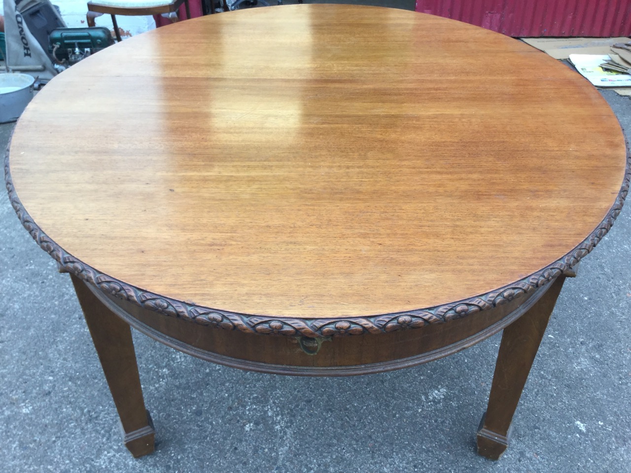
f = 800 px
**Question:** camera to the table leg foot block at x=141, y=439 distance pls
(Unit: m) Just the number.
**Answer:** 2.04

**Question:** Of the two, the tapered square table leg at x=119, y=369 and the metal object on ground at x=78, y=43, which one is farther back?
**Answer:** metal object on ground

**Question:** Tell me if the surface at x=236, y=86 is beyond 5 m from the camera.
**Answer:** No

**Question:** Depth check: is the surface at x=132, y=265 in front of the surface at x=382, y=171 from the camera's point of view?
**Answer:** Yes

